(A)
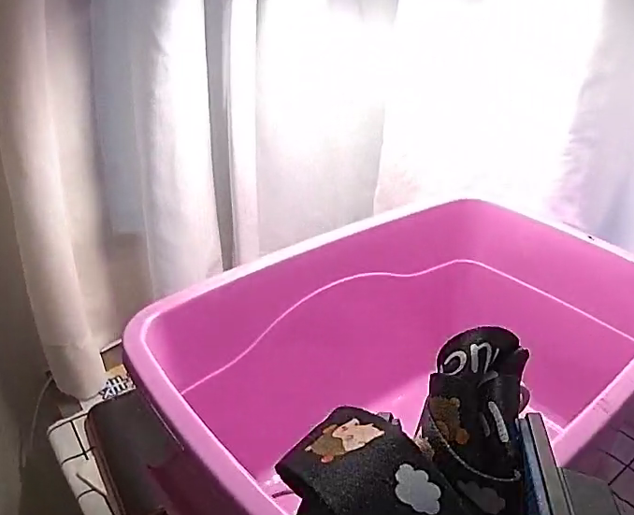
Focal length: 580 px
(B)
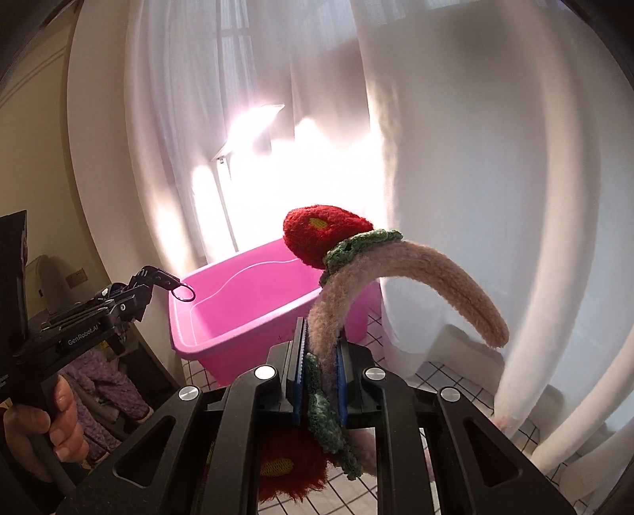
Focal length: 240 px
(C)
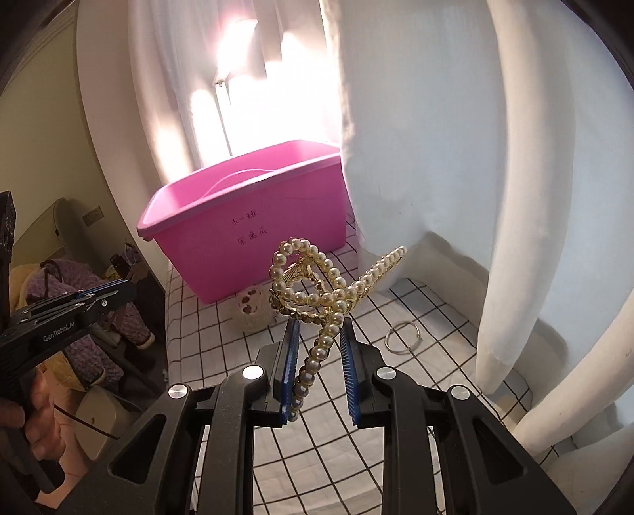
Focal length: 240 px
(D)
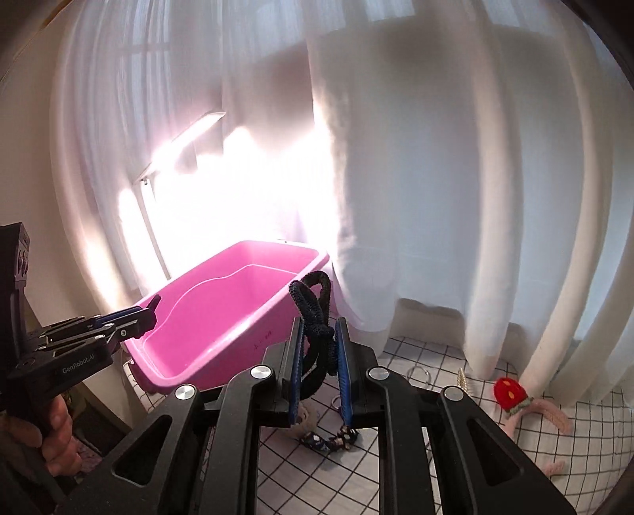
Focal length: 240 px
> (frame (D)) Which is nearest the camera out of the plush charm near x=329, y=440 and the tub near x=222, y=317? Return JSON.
{"answer": "plush charm"}
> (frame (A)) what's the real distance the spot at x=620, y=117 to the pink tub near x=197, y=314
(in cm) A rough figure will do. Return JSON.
{"answer_cm": 36}
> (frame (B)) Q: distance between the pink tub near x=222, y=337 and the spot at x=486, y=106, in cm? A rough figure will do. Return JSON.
{"answer_cm": 45}
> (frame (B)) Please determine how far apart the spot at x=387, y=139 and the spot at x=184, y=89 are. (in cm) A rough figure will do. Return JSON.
{"answer_cm": 61}
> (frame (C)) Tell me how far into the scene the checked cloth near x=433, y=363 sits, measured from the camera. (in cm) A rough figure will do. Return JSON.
{"answer_cm": 26}
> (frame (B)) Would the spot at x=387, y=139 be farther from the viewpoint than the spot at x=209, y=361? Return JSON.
{"answer": false}
